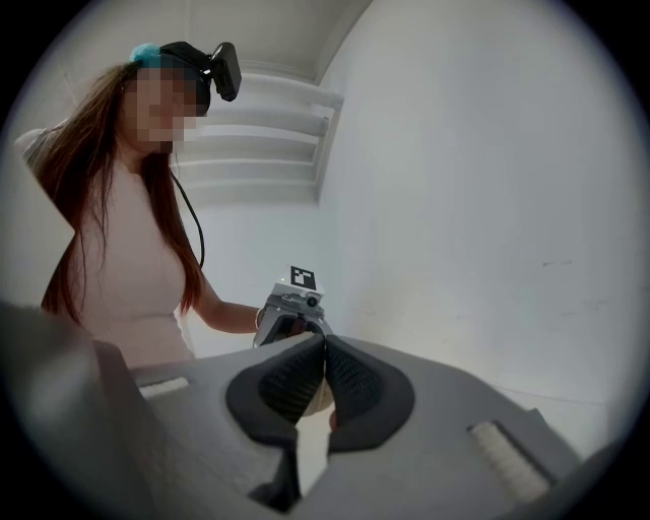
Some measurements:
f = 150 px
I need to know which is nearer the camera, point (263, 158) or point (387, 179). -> Of point (387, 179) and point (263, 158), the one nearer the lens is point (387, 179).
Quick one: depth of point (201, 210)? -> The distance between the camera and point (201, 210) comes out to 84.1 cm.
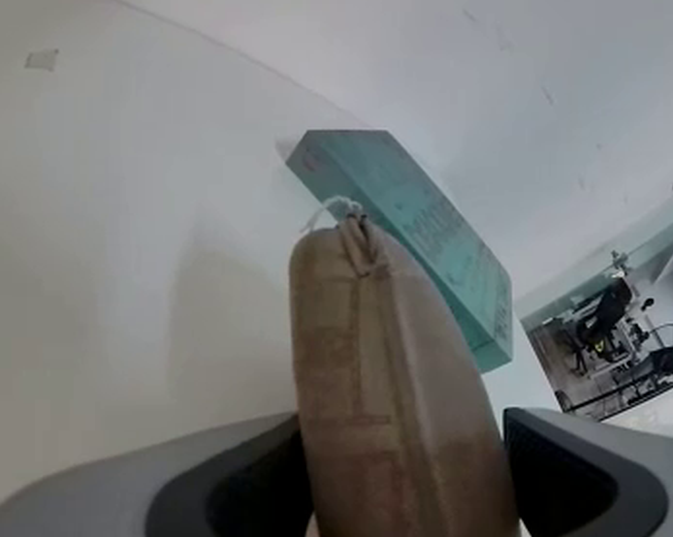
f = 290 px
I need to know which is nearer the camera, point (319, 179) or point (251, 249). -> Of point (251, 249) and point (319, 179), the one nearer the lens is point (251, 249).
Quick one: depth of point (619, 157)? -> The distance between the camera and point (619, 157) comes out to 54.6 cm.
